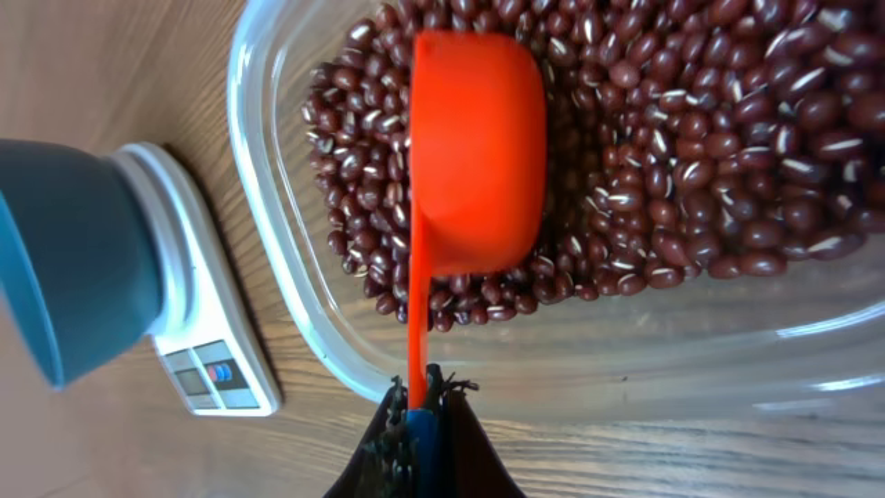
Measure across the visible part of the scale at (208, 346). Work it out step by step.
Physical size: about 21.3 cm
Opposite edges: (129, 144), (234, 415)
Size in the image = sqrt((234 - 129)^2 + (415 - 144)^2) = 291 px
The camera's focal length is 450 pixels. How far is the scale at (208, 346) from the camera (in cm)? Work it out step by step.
Distance = focal length * physical size / size in the image = 450 * 21.3 / 291 = 32.9 cm
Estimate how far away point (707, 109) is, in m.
0.094
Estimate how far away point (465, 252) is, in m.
0.105
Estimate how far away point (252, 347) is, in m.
0.305
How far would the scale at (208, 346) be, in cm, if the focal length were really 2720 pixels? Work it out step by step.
Distance = focal length * physical size / size in the image = 2720 * 21.3 / 291 = 199.1 cm
